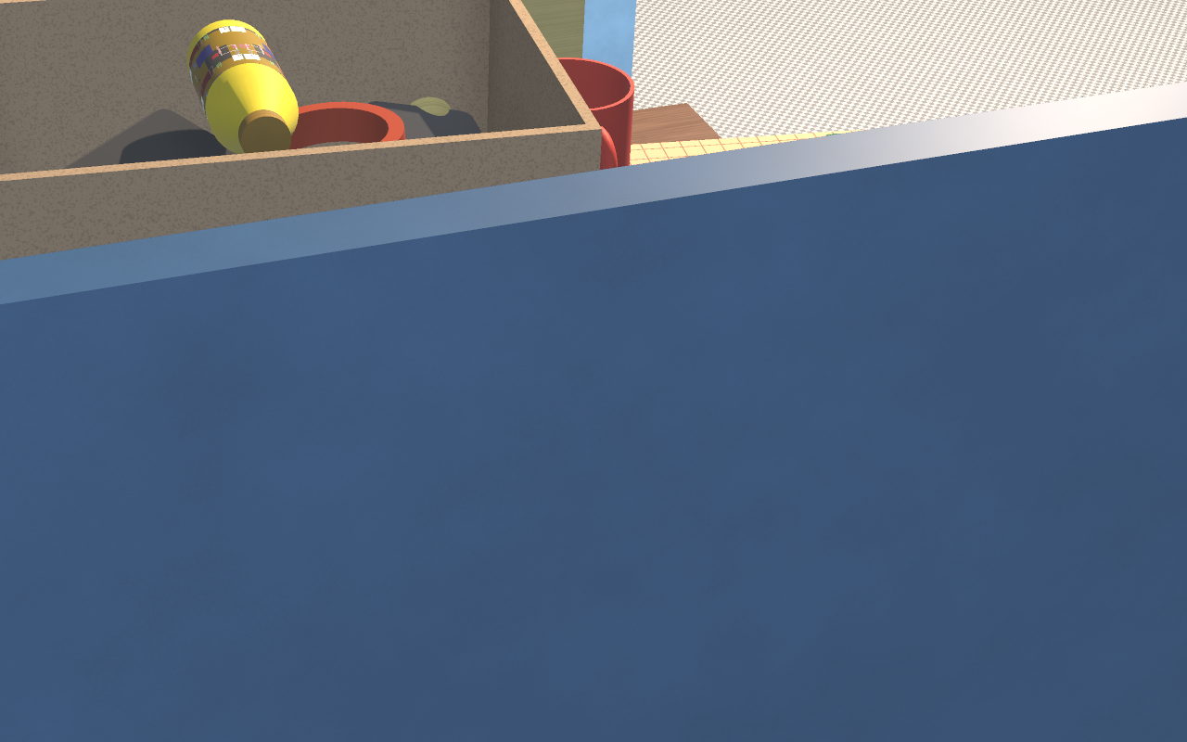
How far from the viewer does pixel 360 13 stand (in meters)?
1.477

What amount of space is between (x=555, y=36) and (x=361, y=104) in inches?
22.04

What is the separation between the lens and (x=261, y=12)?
145.7cm

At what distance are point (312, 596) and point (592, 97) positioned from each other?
106.0 centimetres

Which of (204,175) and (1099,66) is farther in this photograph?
(1099,66)

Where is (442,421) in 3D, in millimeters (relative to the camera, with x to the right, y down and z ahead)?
(-39, 13, 550)

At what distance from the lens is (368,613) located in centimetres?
57.5

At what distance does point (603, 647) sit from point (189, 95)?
3.097 ft

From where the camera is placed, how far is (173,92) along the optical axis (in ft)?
4.824

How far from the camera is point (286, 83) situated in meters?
1.307

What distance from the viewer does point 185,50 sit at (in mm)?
1456

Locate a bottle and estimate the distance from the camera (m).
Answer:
[242, 88], 1.286 m

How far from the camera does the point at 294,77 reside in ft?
4.887

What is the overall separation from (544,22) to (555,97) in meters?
0.575

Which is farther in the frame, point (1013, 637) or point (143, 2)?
point (143, 2)

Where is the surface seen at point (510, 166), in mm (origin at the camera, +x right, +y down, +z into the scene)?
(-50, -124, 1284)

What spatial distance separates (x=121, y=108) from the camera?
57.70 inches
